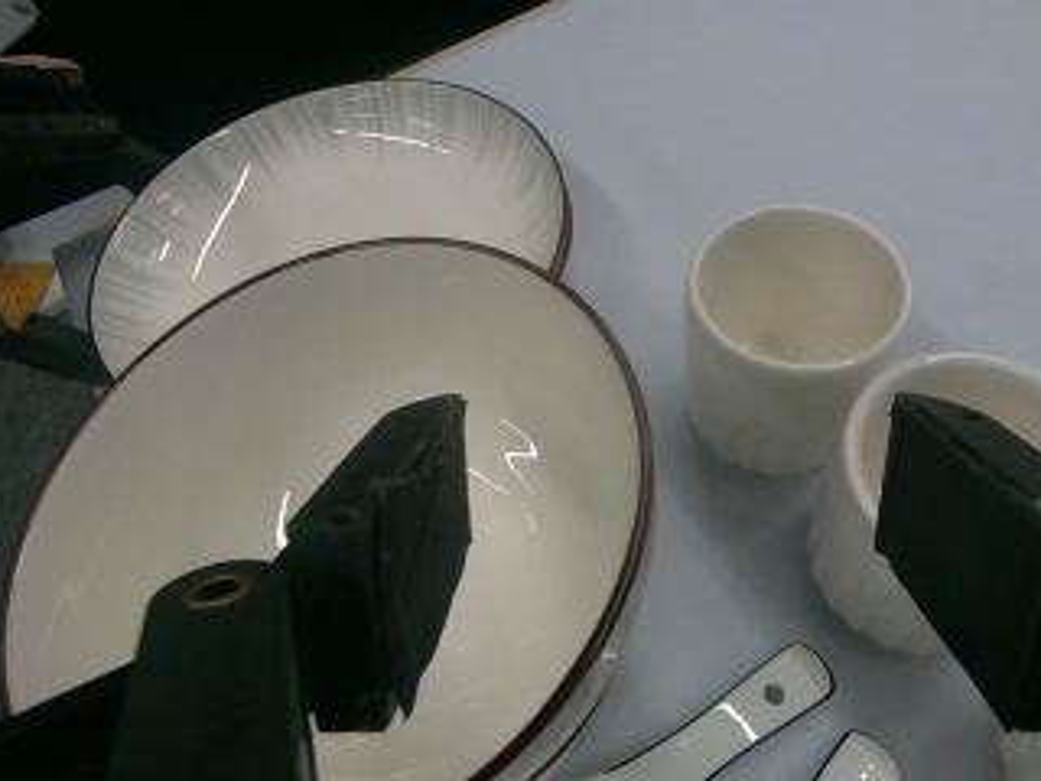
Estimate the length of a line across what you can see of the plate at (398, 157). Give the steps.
True span ≈ 17.8 cm
Edge pixels: (99, 261), (551, 154)
Span in pixels = √((551 - 99)² + (261 - 154)²) = 464 px
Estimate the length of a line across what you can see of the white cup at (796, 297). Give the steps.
True span ≈ 8.3 cm
Edge pixels: (709, 444), (846, 215)
Span in pixels = √((846 - 709)² + (444 - 215)²) = 267 px
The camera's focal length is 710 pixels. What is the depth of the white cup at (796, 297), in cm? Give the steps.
Distance = focal length · true span / span in pixels = 710 · 8.3 / 267 = 22.1 cm
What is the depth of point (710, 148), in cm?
33.1
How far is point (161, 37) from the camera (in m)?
0.832
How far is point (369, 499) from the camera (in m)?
0.072
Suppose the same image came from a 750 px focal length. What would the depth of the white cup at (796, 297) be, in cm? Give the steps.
Distance = focal length · true span / span in pixels = 750 · 8.3 / 267 = 23.3 cm
